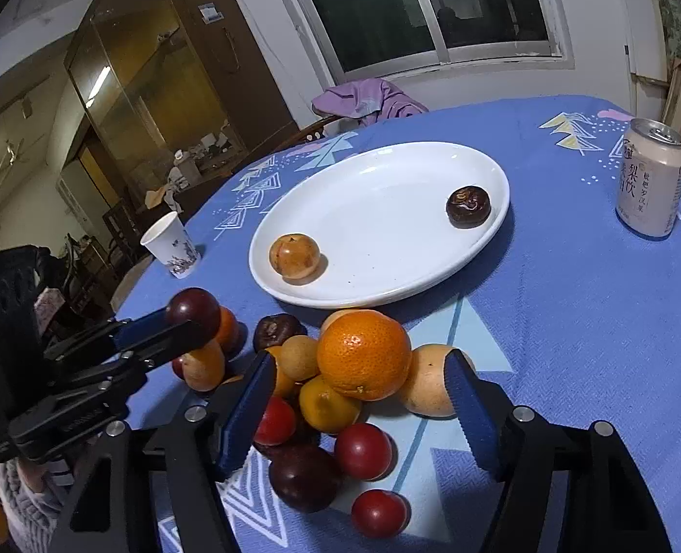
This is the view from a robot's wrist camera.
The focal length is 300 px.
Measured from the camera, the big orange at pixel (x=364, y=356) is 12.9 cm away.
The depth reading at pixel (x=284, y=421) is 14.8 cm.
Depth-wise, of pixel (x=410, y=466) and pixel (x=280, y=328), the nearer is pixel (x=410, y=466).
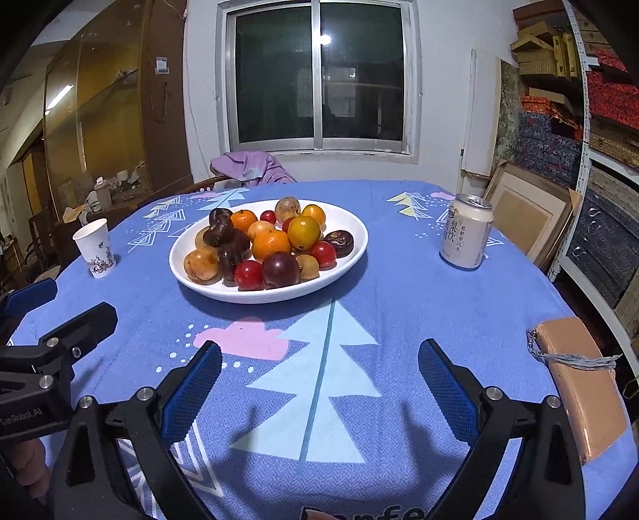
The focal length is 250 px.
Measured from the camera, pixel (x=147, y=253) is 35.3 cm away.
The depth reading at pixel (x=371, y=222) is 41.1 cm.
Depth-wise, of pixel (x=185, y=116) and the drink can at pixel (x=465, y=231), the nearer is the drink can at pixel (x=465, y=231).
